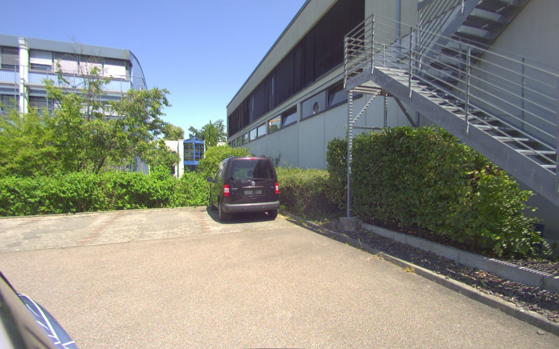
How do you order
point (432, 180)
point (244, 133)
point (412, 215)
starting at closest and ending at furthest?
point (432, 180), point (412, 215), point (244, 133)

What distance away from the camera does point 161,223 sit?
8.33 meters

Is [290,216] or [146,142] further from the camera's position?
[146,142]

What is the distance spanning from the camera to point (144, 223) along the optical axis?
836 cm

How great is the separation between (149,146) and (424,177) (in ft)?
39.2

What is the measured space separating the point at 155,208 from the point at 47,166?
4.39 m

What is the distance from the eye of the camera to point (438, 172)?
4.43m

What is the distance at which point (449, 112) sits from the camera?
4184 millimetres

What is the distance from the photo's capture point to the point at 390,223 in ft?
20.6

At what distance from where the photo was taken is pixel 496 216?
12.0 ft

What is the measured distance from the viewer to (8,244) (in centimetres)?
617

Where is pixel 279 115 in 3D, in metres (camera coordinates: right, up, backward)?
(0.23, 3.54, -18.04)

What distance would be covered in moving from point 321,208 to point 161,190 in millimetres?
6487

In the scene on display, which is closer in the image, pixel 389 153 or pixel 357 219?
pixel 389 153

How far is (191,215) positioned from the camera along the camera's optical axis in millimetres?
10162

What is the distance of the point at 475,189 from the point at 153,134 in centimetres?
1441

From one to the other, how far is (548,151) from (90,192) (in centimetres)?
1222

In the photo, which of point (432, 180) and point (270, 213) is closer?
point (432, 180)

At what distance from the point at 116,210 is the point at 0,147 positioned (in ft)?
13.9

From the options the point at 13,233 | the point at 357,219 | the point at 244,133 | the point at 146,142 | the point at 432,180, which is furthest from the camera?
the point at 244,133

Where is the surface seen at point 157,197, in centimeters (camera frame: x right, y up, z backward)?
(-450, -89, -1108)

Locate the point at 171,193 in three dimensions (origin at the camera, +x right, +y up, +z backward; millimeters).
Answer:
(-4069, -763, -11362)

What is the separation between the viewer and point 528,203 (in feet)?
11.5
